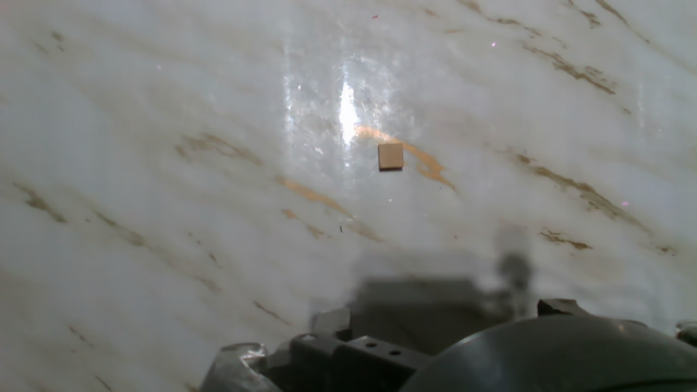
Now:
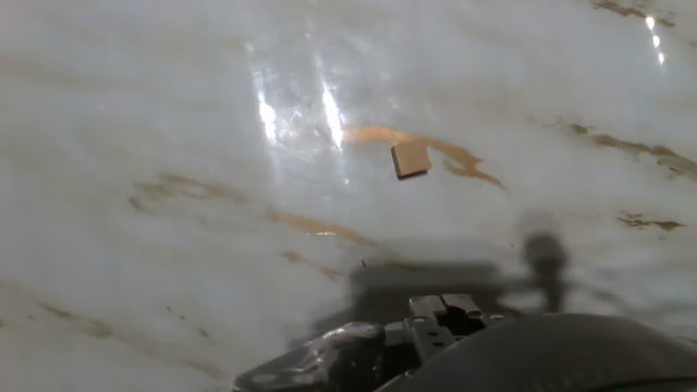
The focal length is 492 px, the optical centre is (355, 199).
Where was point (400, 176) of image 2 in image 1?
[380, 169]
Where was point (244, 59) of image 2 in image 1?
[280, 57]
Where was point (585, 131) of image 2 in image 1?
[528, 161]
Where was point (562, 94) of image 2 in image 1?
[517, 129]
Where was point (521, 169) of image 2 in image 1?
[474, 181]
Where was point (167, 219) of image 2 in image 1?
[200, 167]
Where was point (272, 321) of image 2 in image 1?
[264, 258]
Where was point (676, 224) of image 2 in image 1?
[586, 246]
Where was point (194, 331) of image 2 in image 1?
[205, 254]
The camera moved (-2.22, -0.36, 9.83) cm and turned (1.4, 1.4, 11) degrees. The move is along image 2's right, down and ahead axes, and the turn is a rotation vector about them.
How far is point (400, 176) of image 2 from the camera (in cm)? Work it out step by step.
In image 1: (380, 169)
Lens distortion: small
With the camera's turn undone = (380, 169) rotated by (-1.4, -1.4, -11) degrees = (363, 178)
Shift in x = 363 - 400 = -37 px
Pixels from centre = 363 - 355 = 8 px
Depth = (focal length · move right - pixels from centre · move ahead) / shift = (492 · (-2.22) - 8 · 9.83) / (-37) = (-1092.24 - 78.64) / (-37) = -1170.88 / (-37) = 31.6 cm
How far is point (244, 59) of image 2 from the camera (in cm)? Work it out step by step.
In image 1: (280, 57)
Lens distortion: small
With the camera's turn undone = (280, 57) rotated by (-1.4, -1.4, -11) degrees = (244, 87)
Shift in y = 87 - 59 = 28 px
Pixels from centre = 87 - 199 = -112 px
Depth = (focal length · move down - pixels from centre · move ahead) / shift = (492 · (-0.36) - (-112) · 9.83) / 28 = (-177.12 - (-1100.96)) / 28 = 923.84 / 28 = 33.0 cm
